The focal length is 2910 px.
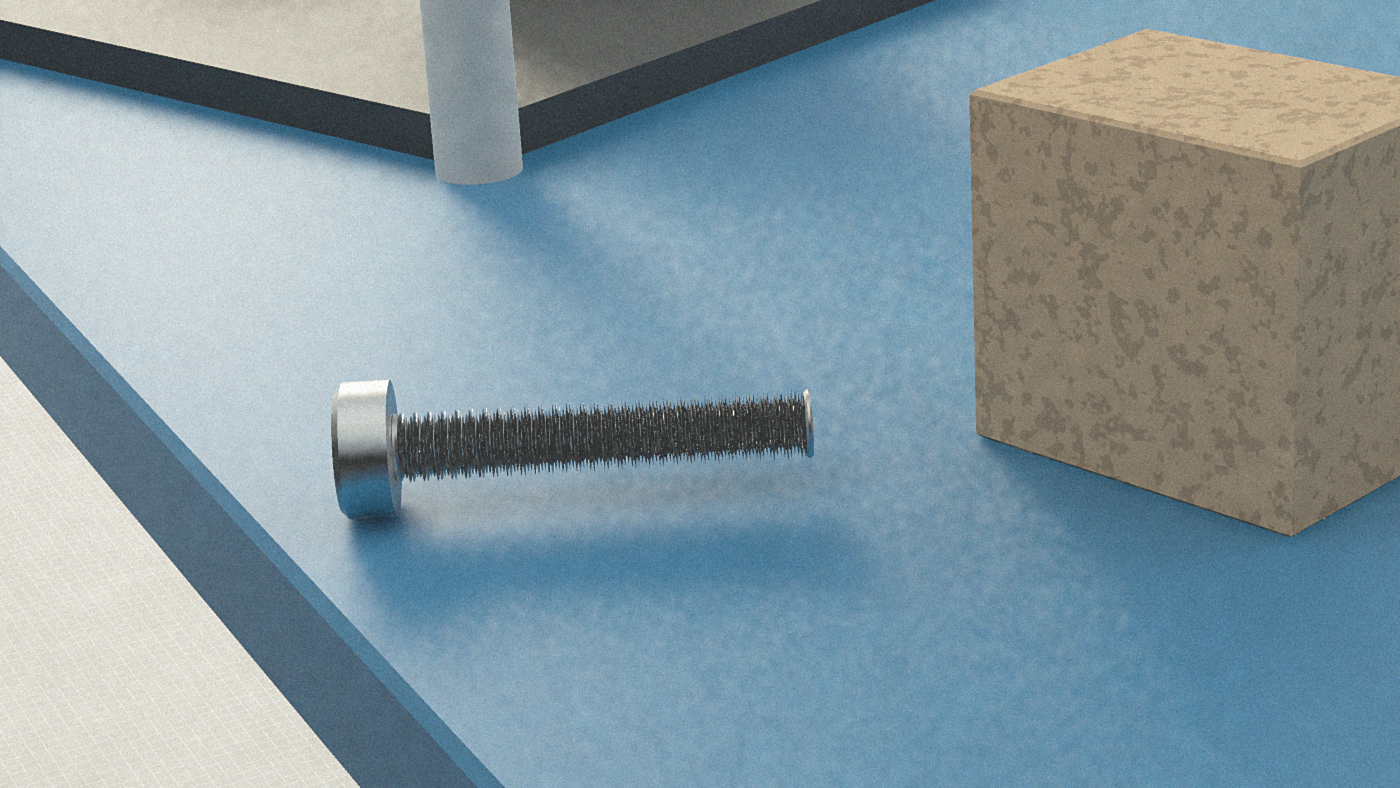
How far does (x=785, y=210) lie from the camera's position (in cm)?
62.1

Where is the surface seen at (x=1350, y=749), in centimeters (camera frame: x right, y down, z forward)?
(8.9, 4.8, 39.7)

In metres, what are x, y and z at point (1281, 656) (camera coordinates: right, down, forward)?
(0.084, 0.038, 0.423)

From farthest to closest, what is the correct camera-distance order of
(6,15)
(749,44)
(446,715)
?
(6,15), (749,44), (446,715)

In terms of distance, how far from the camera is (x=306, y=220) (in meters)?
0.633

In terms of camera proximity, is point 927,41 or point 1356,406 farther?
point 927,41

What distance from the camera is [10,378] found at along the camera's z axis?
2333 mm

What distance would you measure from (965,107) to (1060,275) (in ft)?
0.696

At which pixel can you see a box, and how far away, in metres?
[1192, 273], 0.457 metres

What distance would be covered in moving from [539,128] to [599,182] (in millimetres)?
32

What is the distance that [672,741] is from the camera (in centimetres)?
40.9

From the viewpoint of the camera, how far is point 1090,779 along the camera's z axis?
1.291 ft

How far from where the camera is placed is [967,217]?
61.1cm

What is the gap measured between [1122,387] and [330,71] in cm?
28.7

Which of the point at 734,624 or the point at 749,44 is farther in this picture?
the point at 749,44

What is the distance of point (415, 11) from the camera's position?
0.750m

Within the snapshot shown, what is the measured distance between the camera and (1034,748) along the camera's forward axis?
1.319ft
